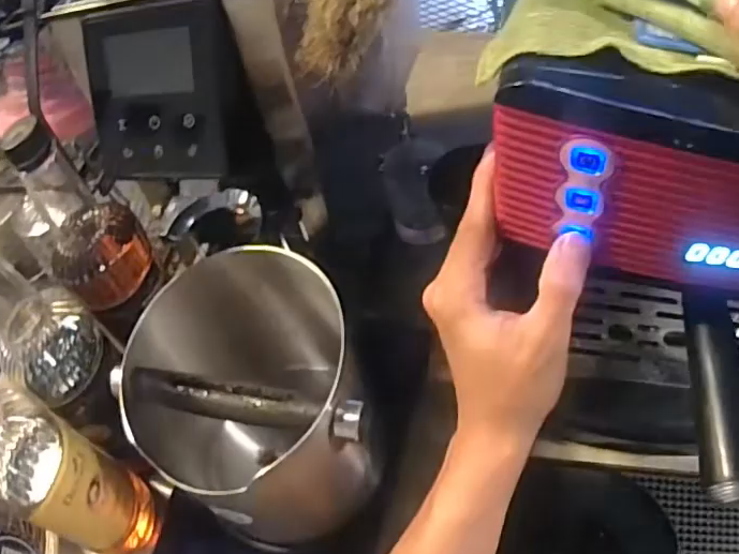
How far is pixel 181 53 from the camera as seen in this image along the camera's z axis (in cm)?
34.8

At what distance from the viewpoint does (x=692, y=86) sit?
0.241 metres

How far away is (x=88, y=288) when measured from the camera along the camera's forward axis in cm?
42.5

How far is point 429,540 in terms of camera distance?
13.08 inches

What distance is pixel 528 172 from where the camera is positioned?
0.290 m

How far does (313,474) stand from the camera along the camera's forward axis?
38.8cm

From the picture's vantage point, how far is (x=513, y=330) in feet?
1.032

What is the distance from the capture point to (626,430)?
18.41 inches

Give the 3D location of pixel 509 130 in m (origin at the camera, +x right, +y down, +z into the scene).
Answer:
(0.058, -0.064, 0.277)

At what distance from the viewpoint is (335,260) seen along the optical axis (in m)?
0.529
